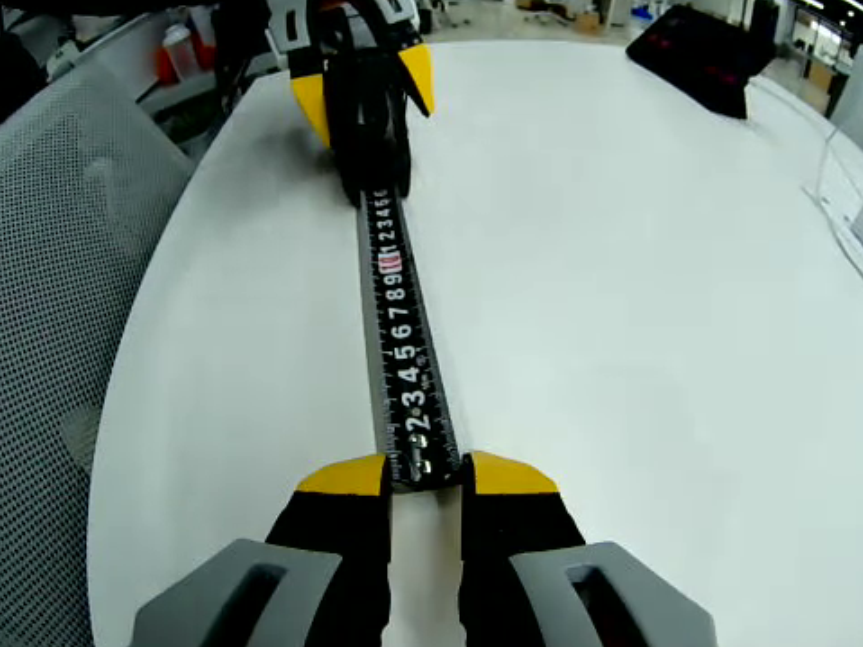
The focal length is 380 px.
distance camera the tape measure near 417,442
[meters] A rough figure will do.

0.12 m

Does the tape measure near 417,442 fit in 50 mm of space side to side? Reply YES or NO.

YES

